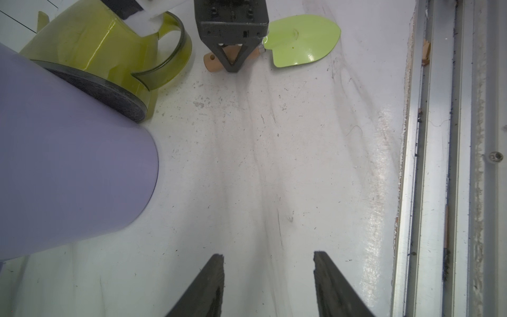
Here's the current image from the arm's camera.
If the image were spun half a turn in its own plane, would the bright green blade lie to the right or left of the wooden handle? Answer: Left.
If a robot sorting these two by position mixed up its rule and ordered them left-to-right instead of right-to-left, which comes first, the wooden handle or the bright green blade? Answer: The wooden handle.
